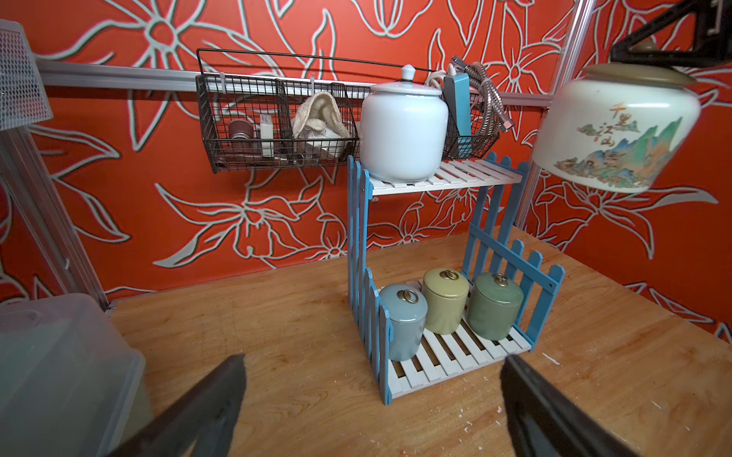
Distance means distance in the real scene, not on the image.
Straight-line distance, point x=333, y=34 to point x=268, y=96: 172 millimeters.
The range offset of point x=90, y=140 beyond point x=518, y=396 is 346 millimeters.
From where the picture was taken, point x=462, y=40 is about 623 millimeters away.
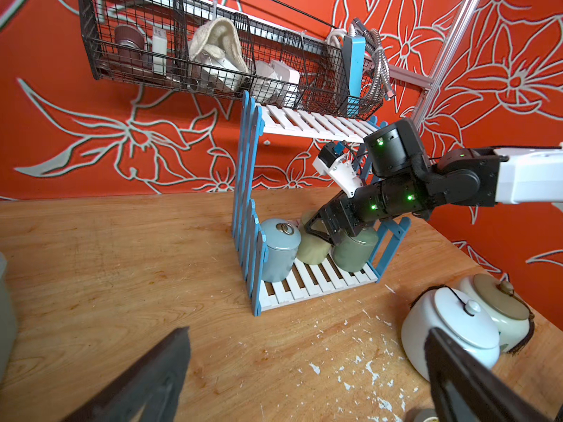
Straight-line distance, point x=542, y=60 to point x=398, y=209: 683 millimeters.
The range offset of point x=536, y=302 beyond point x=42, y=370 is 284 millimeters.
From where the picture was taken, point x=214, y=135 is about 617 millimeters away.
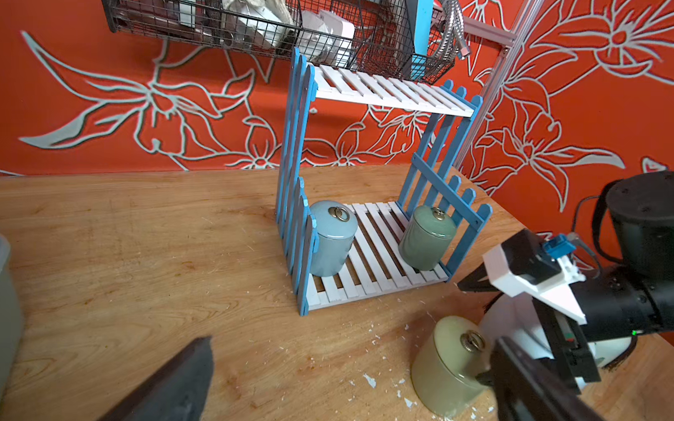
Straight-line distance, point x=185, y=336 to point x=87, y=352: 93 millimeters.
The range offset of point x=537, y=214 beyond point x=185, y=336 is 442 millimeters.
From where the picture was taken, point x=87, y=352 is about 329 millimeters away.
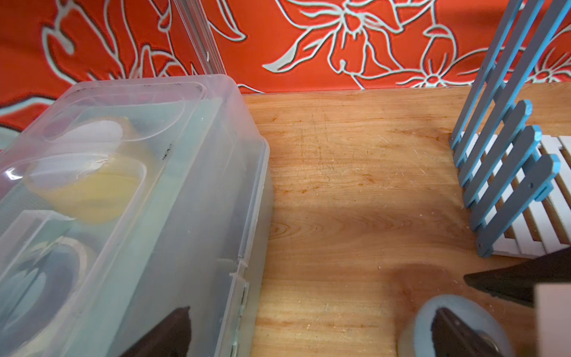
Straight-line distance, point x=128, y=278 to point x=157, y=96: 158 millimeters.
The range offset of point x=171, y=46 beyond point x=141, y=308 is 308 millimeters.
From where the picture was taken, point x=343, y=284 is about 313 millimeters away.
